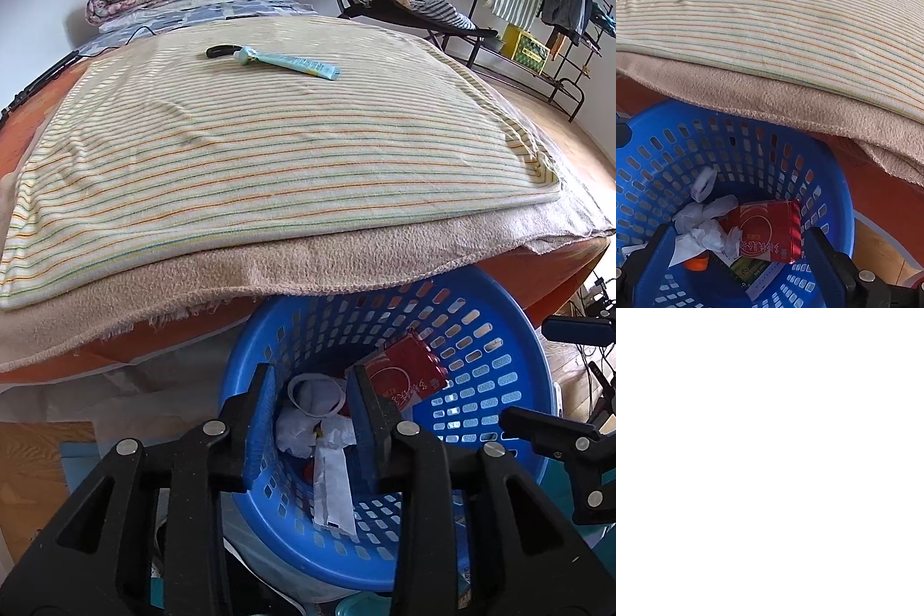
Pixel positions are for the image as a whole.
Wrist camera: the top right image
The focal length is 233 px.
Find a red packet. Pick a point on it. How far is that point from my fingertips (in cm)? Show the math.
Where the fingertips would meet: pixel (739, 229), depth ≈ 12.9 cm
Red packet: pixel (769, 228), depth ≈ 28.9 cm
Forward = object depth - fingertip depth = 28.9 - 12.9 = 16.0 cm
Right of the fingertips ≈ 4.0 cm
Down from the fingertips ≈ 4.4 cm
Total distance = √(forward² + right² + down²) = √(16.0² + 4.0² + 4.4²) = 17.1 cm
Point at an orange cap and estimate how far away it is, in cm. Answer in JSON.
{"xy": [696, 262], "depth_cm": 33.9}
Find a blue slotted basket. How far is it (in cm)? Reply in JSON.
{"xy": [841, 190], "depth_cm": 16.4}
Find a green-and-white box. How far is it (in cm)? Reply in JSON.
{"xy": [754, 272], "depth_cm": 32.3}
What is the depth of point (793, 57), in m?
0.149
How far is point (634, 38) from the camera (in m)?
0.191
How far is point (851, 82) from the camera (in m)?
0.133
